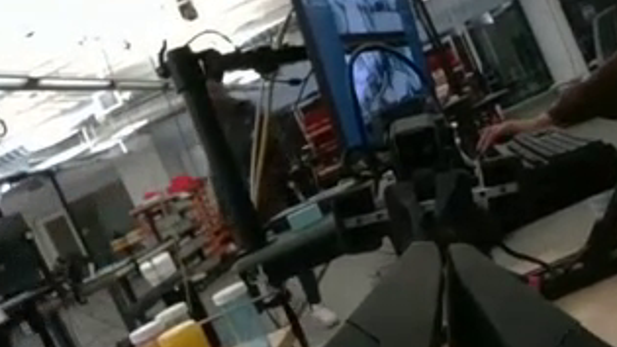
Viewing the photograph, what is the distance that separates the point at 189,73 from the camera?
101.1 cm

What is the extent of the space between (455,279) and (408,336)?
0.02 meters

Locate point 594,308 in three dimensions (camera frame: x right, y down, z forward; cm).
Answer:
(24.7, 11.7, 52.5)

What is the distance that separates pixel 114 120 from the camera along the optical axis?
168.82 inches

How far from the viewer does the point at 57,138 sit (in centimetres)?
429.4

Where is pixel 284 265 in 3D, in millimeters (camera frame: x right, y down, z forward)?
(-19, 82, 579)

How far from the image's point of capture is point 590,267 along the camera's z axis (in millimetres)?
587

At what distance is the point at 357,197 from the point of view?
59.0cm

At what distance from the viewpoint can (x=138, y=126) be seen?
14.073 feet

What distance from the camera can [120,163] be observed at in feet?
13.98

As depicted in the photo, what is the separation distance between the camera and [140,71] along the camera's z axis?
4281 millimetres

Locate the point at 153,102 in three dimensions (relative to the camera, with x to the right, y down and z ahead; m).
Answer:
(-0.995, -0.464, 4.288)

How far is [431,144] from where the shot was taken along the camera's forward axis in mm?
583
